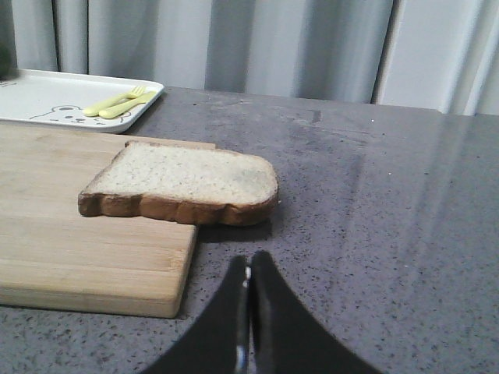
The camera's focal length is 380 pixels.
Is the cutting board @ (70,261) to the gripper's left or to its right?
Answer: Left.
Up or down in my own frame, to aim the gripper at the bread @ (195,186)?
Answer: Down.
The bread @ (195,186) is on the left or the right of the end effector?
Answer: Left.
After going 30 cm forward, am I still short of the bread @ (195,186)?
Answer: No.
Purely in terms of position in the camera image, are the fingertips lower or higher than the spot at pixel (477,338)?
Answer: Higher.
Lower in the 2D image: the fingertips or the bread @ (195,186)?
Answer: The fingertips.
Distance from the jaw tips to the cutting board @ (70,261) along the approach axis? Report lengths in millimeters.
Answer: 94 mm.
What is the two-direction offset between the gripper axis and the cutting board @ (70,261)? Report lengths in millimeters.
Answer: 106 mm left; 53 mm down.
